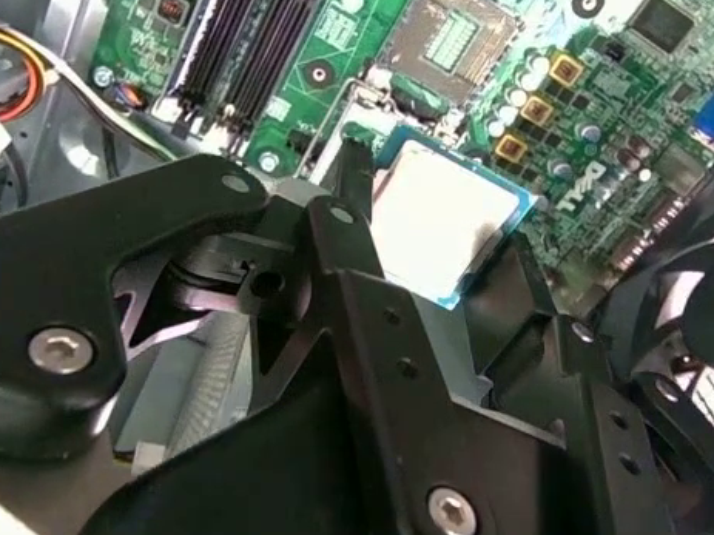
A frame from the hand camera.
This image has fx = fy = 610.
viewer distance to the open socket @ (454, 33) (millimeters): 228
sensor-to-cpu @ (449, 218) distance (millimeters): 147
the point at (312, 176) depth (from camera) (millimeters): 255
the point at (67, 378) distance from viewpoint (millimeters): 65
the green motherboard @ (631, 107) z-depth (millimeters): 243
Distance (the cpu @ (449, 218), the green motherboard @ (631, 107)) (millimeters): 142
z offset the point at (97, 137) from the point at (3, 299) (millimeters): 199
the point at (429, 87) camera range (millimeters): 240
